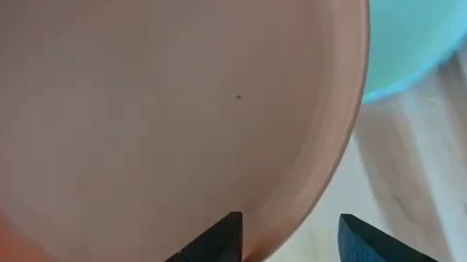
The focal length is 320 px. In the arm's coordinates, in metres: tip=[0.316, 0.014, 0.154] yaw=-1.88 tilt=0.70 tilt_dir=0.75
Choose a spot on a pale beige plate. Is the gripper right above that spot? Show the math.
Pale beige plate: pixel (153, 111)
Spot straight below the gripper: (296, 228)
Error right in the image ≈ -0.059 m
Error up in the image ≈ 0.044 m
Image right, in the arm's axes = (cos(yaw), sin(yaw)) = (cos(-1.88), sin(-1.88)) = (-0.304, -0.953)
Image up, in the arm's axes = (-sin(yaw), cos(yaw)) = (0.953, -0.304)
Move = error right · image right + error up · image up = -0.059 · (-0.304, -0.953) + 0.044 · (0.953, -0.304) = (0.060, 0.043) m
New position = tip + move = (0.316, 0.014) + (0.060, 0.043) = (0.376, 0.057) m
Length of the move = √(0.060² + 0.043²) = 0.074 m
Lined up (within 0.02 m)? 0.074 ≥ 0.02, so no
